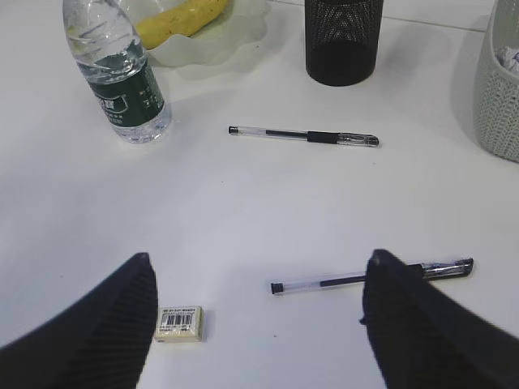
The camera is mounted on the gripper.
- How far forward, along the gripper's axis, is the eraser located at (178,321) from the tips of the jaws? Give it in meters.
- 0.120 meters
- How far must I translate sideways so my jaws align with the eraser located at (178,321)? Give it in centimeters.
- left: 5.4 centimeters
